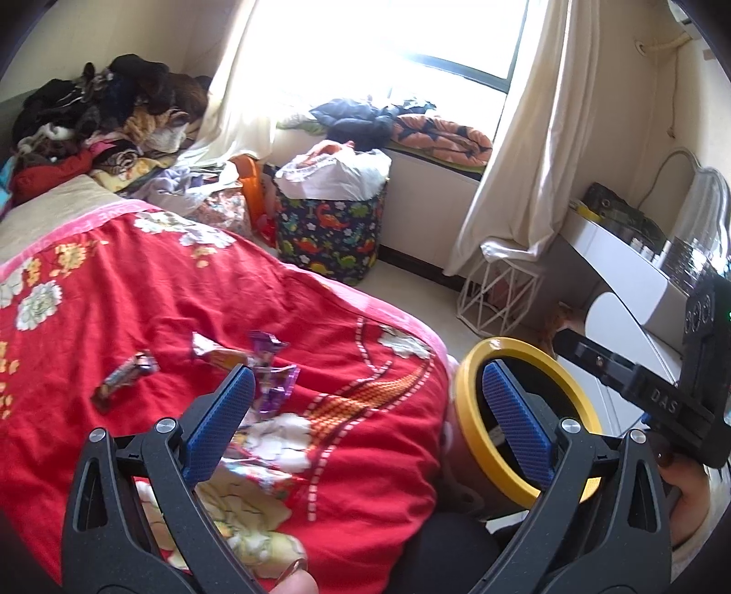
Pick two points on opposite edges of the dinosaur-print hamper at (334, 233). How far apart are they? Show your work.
Real size: about 49.2 cm
Endpoints: (277, 232), (379, 234)
Size in pixels = sqrt((379 - 277)^2 + (234 - 232)^2) = 102 px
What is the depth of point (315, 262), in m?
1.28
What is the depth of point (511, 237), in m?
1.21
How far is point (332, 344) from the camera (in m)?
0.33
